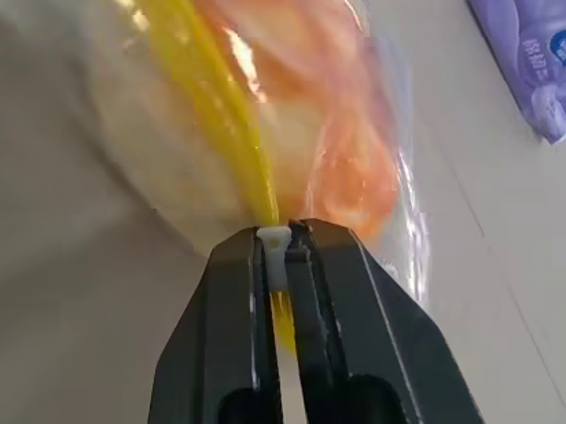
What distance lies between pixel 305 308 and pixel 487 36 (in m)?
0.326

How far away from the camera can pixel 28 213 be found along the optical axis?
0.320ft

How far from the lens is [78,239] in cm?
10.4

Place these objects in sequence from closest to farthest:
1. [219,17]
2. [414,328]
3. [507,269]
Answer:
[414,328], [219,17], [507,269]

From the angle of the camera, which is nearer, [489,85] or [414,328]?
[414,328]

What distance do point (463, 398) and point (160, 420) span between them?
1.35 inches

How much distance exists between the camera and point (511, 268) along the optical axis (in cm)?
29.4

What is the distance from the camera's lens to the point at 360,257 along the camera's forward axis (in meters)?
0.079

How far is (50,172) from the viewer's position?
102 mm

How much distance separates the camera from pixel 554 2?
29.4cm

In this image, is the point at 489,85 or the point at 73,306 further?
the point at 489,85

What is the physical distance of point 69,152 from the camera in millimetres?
106

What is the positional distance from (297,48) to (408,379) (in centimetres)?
6.5

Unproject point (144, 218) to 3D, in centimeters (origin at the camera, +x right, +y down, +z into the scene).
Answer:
(-3.0, 0.2, 11.6)

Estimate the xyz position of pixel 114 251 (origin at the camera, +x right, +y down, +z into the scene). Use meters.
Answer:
(-0.034, 0.008, 0.109)

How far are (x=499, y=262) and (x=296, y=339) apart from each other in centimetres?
23.6

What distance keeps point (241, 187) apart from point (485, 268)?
0.203 m

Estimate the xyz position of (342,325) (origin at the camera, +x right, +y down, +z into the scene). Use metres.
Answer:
(0.007, 0.014, 0.068)

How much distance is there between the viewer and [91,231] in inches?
4.19

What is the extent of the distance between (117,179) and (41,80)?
0.082ft

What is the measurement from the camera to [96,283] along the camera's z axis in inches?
4.09

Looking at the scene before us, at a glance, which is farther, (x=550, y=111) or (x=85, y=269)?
(x=550, y=111)

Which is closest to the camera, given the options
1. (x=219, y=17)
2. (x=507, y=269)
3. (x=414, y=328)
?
(x=414, y=328)
